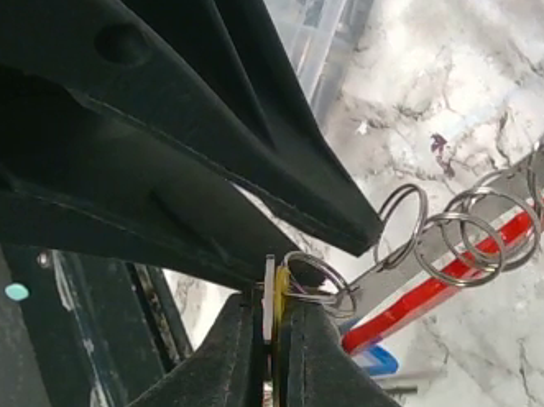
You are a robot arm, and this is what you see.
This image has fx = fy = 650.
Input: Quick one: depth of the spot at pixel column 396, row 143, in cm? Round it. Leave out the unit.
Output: 35
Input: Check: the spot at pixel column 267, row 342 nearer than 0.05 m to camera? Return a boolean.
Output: False
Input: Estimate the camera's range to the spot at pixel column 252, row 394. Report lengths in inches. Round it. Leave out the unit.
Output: 4
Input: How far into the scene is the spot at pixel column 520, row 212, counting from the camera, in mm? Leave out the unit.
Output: 153
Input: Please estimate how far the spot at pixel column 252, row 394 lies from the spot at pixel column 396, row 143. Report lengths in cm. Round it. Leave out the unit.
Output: 26
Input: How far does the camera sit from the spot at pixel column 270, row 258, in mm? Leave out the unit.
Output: 152
